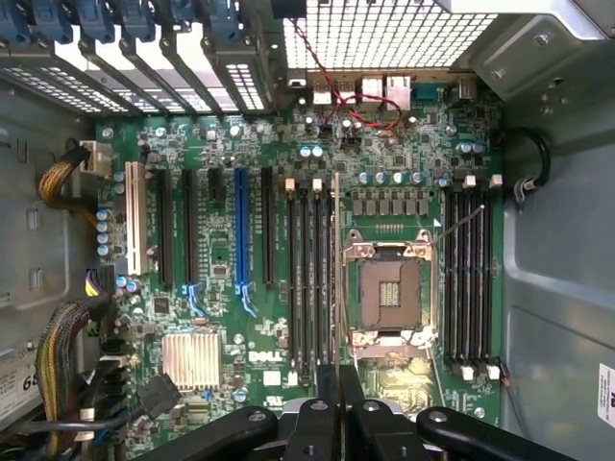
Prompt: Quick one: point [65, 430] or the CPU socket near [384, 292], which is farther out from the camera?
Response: That would be the CPU socket near [384, 292].

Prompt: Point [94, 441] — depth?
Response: Roughly 26.4 cm from the viewpoint.

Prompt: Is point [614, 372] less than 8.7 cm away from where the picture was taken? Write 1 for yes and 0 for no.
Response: 0

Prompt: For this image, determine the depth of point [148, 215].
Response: About 29.8 cm.

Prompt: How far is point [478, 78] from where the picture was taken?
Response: I'd say 27.2 cm.

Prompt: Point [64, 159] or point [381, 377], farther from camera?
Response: Point [381, 377] is further away.

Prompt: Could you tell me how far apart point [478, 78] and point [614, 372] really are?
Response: I get 20.4 cm.

